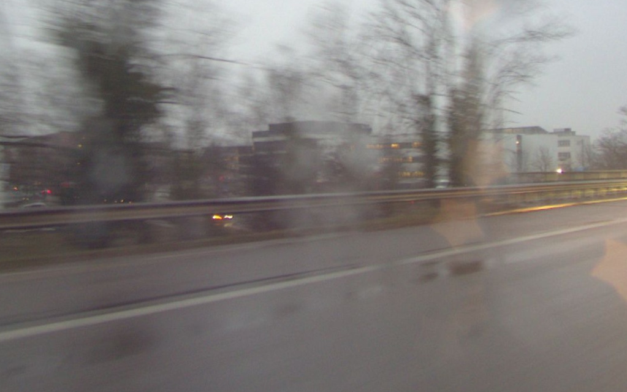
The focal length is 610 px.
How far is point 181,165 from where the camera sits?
21.7m

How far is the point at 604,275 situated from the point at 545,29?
18.3 m

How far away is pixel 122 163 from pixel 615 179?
68.0 feet

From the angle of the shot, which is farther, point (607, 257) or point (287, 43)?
point (287, 43)

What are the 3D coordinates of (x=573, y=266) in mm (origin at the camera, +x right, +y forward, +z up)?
(3617, 9407, -942)

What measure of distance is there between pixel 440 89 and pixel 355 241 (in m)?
14.7

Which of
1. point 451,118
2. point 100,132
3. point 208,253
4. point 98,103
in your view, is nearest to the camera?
point 208,253

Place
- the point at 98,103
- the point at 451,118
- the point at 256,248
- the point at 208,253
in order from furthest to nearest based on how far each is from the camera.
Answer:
the point at 451,118
the point at 98,103
the point at 256,248
the point at 208,253

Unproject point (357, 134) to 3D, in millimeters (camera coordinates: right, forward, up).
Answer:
(1711, 25120, 2430)

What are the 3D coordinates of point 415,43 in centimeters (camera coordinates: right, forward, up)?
(429, 2674, 627)

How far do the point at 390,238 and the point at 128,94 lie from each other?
7.77 meters

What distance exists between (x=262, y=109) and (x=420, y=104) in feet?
28.9

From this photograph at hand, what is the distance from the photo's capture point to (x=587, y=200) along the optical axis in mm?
23284

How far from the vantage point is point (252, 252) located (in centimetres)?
1016

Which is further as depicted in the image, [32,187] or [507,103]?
[507,103]

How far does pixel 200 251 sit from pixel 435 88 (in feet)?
62.7

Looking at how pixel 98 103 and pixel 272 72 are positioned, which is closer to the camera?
pixel 98 103

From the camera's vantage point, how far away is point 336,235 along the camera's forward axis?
41.6 feet

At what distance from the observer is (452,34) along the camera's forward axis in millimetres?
26372

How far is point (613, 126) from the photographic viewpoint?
60600 mm

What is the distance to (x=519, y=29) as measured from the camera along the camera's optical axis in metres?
22.9

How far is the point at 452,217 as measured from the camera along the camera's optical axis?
54.1 feet

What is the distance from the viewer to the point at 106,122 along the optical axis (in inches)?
586
